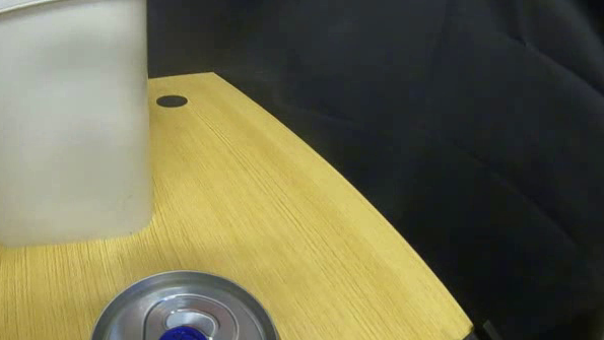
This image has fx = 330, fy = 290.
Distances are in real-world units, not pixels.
(1) How far off is the point at (430,252) from the point at (188,161)?
Solution: Approximately 60 cm.
(2) distance from camera to the point at (239,135)?
Solution: Approximately 44 cm.
(3) Which is nearest the camera out of the point at (188,161) and the point at (193,29)?
Solution: The point at (188,161).
(4) Given the point at (430,252) and the point at (63,1), return the one closer to the camera.
Solution: The point at (63,1).
(5) Of the two, the point at (17,272) and the point at (266,223), which is closest to the camera?
Solution: The point at (17,272).
